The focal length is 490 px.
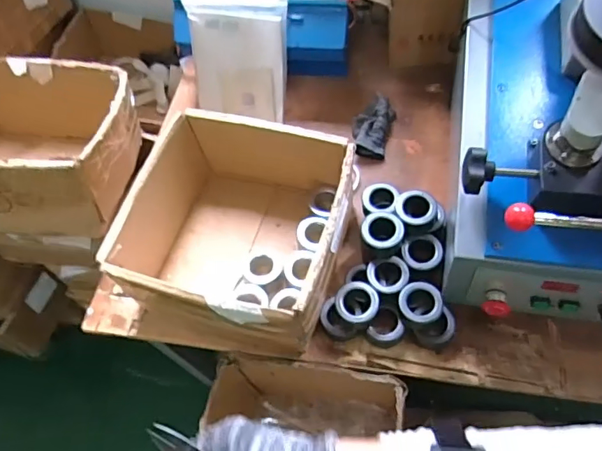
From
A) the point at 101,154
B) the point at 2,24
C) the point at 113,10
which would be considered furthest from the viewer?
the point at 113,10

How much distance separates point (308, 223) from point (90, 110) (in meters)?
0.584

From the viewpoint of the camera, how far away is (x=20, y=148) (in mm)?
1069

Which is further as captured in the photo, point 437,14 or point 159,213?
point 437,14

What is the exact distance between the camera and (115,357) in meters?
1.512

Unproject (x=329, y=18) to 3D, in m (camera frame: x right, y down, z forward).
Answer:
(0.054, -0.392, 0.929)

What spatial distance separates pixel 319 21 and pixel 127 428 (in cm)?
126.3

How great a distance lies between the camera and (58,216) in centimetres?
87.4

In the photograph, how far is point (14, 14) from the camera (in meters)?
1.071

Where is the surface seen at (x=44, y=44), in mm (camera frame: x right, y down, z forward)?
(-598, -424, 1181)

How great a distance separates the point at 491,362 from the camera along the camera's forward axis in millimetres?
760

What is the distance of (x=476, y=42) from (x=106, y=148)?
2.104ft

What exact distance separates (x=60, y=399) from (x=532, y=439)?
57.28 inches

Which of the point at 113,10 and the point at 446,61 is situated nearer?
the point at 446,61

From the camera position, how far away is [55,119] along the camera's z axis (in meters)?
1.099

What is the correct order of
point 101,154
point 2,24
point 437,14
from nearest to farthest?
1. point 101,154
2. point 437,14
3. point 2,24

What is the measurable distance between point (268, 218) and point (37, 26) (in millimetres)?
733

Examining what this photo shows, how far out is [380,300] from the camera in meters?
0.781

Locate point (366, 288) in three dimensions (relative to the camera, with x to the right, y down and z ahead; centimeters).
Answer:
(10.3, 9.9, 77.2)

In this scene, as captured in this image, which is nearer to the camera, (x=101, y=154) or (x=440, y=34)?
(x=101, y=154)

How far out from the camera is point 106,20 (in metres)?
1.266

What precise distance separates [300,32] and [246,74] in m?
0.131

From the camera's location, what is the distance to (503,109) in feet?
2.408
